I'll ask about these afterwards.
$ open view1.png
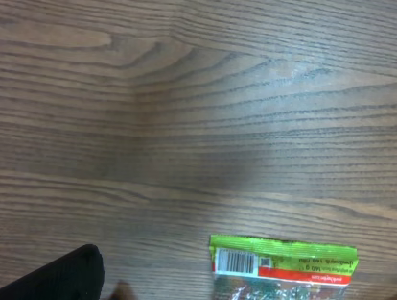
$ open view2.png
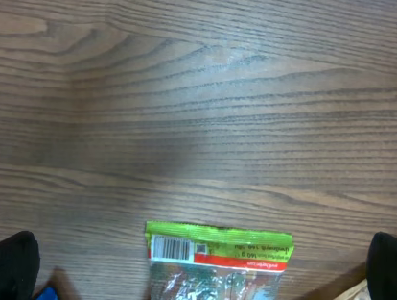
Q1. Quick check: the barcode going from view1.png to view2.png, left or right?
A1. left

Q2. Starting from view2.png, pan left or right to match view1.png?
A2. left

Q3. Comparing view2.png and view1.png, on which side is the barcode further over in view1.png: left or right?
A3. right

